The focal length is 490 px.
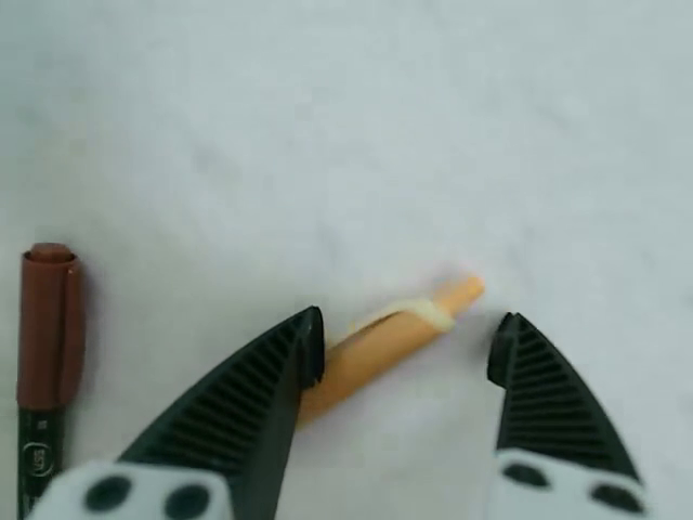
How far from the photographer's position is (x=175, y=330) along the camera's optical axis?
0.15 m

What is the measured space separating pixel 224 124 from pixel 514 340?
0.09 m

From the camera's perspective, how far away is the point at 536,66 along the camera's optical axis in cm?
12.8

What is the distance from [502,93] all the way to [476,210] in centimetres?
3.1

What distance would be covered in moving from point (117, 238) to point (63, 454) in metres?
0.07

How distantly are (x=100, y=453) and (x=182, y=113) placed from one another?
109 mm

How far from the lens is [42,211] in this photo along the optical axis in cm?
14.1

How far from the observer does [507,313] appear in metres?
0.14

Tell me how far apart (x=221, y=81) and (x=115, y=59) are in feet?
0.10

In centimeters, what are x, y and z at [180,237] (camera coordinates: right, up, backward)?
(-5.1, 0.6, -14.1)

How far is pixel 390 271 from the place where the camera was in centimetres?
14.0

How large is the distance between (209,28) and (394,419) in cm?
12.2

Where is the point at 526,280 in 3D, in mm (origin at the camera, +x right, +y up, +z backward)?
(48, -6, -138)

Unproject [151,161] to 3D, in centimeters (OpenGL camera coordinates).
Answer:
(-5.8, 2.7, -13.7)

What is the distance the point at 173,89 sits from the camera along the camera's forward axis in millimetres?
133

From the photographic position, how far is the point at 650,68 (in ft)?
0.41

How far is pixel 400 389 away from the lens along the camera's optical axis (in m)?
0.15

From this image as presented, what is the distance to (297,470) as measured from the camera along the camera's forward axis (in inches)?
6.03
